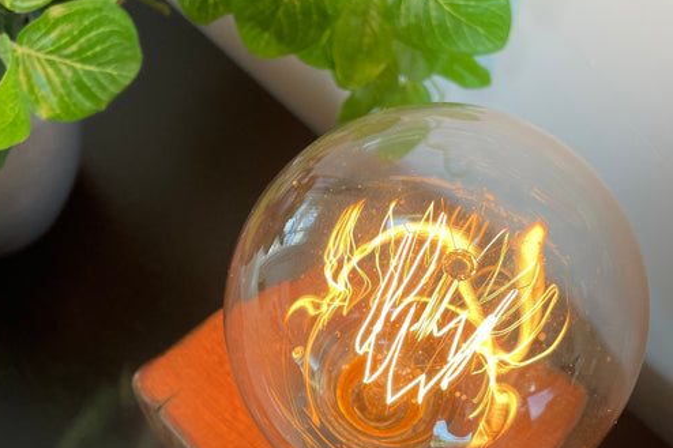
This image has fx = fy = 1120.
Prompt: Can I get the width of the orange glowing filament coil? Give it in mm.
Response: In reality, the orange glowing filament coil is 80 millimeters wide.

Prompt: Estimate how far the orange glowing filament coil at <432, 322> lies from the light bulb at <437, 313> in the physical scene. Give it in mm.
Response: The Euclidean distance from the light bulb at <437, 313> to the orange glowing filament coil at <432, 322> measures 4 millimeters.

